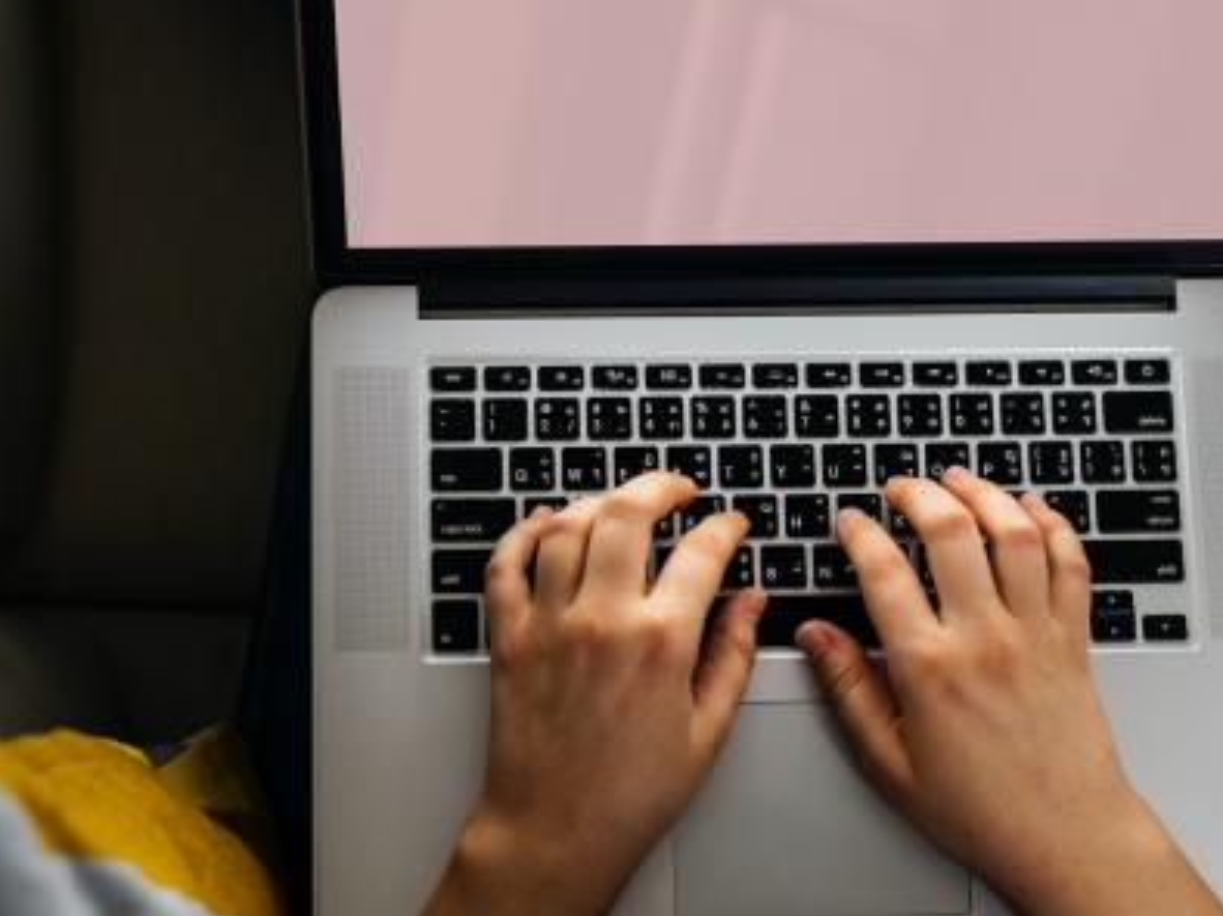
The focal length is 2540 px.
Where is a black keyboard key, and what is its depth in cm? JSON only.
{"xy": [817, 610], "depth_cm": 91.5}
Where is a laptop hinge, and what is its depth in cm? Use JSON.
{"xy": [805, 296], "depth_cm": 93.0}
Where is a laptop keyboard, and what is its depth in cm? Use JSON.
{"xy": [811, 467], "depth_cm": 92.1}
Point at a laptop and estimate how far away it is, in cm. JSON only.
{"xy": [821, 268], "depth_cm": 93.1}
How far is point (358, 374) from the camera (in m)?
0.921
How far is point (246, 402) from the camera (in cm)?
104.9
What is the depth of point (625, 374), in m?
0.923
